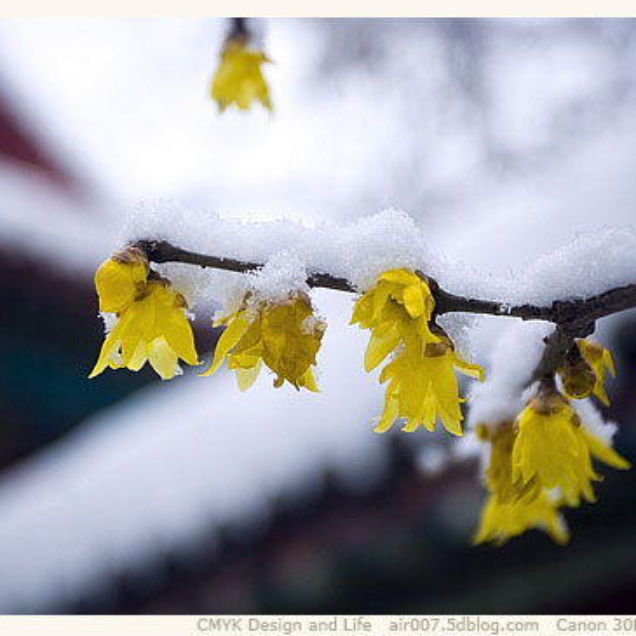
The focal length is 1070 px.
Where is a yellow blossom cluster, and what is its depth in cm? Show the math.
Pixel: (412, 354)
Edges: (384, 272), (455, 434)
Apparent size = √((455 - 384)² + (434 - 272)²) = 177 px
Real size ≈ 4.4 cm
Distance = focal length × real size / apparent size = 1070 × 4.4 / 177 = 26.6 cm
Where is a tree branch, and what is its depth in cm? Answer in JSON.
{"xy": [549, 314], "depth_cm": 26.9}
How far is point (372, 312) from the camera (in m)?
0.263
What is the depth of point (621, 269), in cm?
28.0
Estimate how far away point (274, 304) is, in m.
0.260
